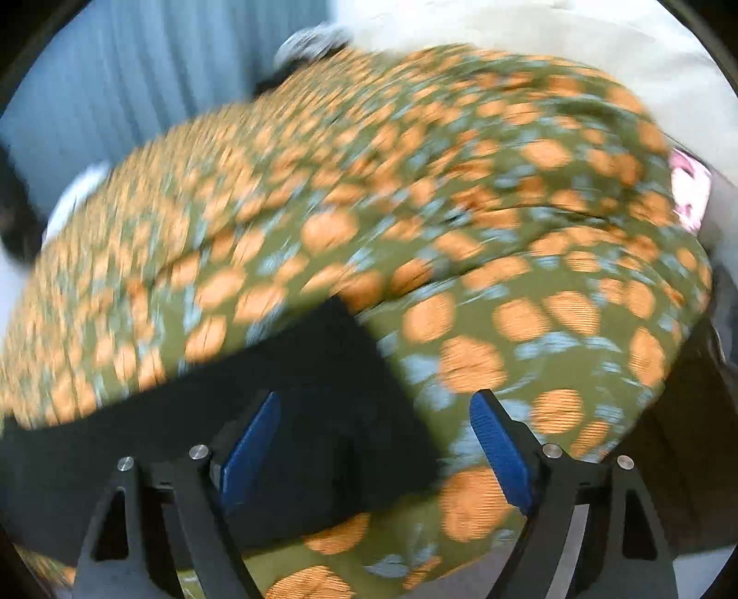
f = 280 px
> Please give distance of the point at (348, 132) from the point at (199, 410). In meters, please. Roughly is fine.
It comes to 0.50 meters.
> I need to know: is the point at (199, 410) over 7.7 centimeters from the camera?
yep
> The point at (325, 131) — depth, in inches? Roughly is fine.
Approximately 19 inches.
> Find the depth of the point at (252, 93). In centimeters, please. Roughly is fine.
The depth is 153 centimeters.
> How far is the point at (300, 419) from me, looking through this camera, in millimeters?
It's roughly 169 millimeters from the lens.
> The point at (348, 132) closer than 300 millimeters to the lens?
nope
